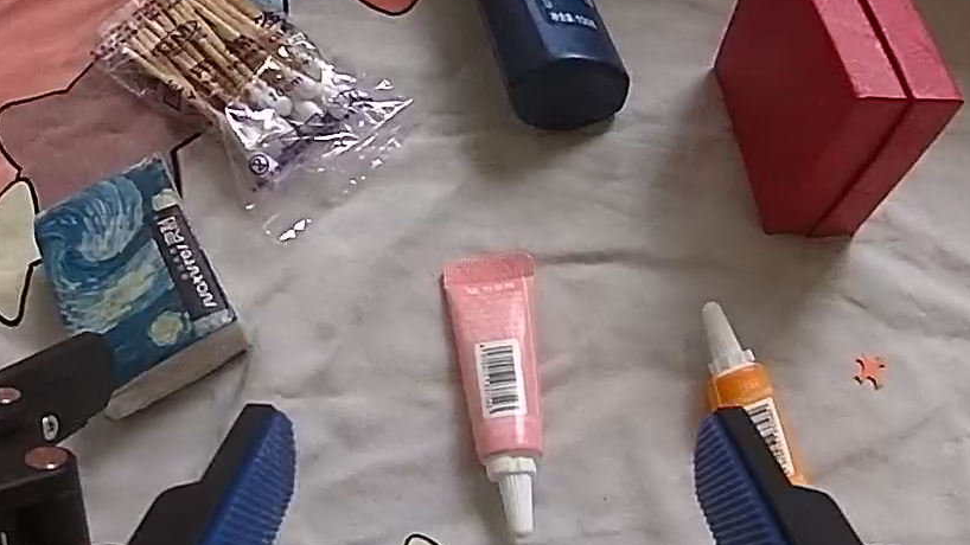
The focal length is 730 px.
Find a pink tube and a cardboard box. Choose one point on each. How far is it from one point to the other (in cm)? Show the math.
Pink tube: at (486, 292), depth ≈ 19.5 cm
Cardboard box: at (829, 66), depth ≈ 16.2 cm
Gap in the image plane ≈ 10.1 cm
Depth gap = 19.5 − 16.2 = 3.3 cm
Distance = √(gap in the image plane² + depth gap²) = √(10.1² + 3.3²) = 10.6 cm
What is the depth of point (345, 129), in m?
0.214
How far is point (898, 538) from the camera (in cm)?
16.5
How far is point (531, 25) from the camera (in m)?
0.206
